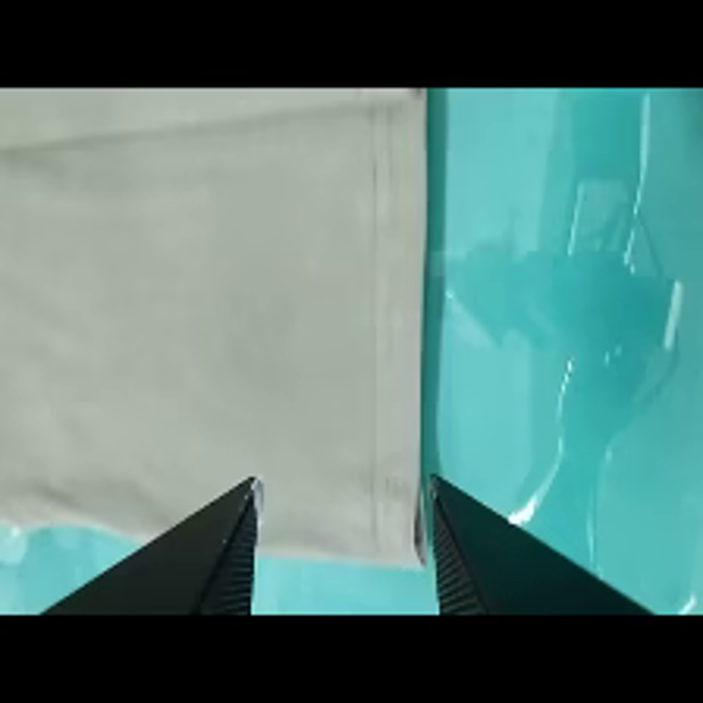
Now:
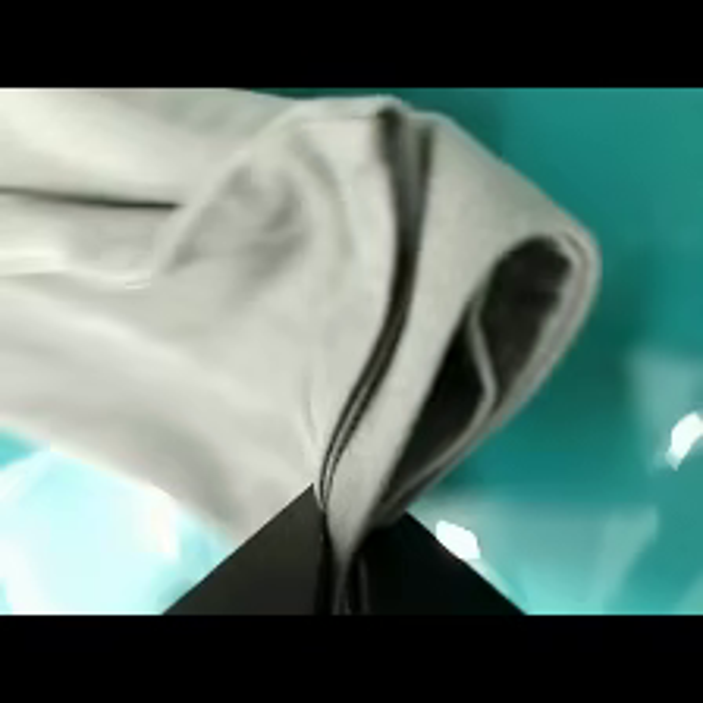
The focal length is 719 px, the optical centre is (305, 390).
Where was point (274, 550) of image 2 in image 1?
on the gripper
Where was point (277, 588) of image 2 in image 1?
on the gripper
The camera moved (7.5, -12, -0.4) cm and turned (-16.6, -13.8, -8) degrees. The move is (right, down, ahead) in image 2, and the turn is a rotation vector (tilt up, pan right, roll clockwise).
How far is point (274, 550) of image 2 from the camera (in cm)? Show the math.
In image 1: it moves with the camera, so can't triangulate
Depth by eye ≈ 12.5 cm
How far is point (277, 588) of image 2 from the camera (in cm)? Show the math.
In image 1: it moves with the camera, so can't triangulate
Depth by eye ≈ 11.2 cm
